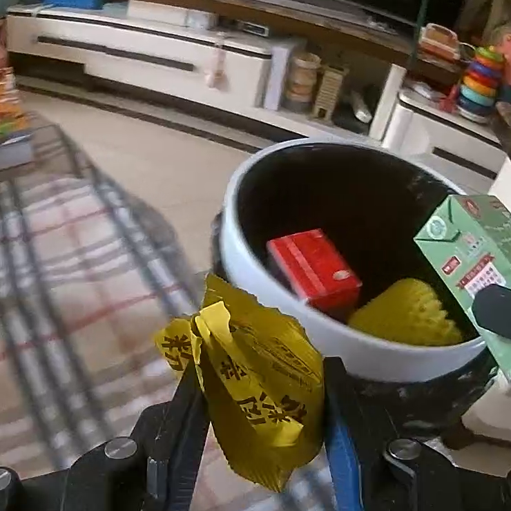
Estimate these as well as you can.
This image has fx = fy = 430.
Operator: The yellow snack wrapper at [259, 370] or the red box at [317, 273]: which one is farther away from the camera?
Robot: The red box.
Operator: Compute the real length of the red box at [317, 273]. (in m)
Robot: 0.053 metres.
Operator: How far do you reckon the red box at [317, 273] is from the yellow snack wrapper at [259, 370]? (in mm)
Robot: 125 millimetres.
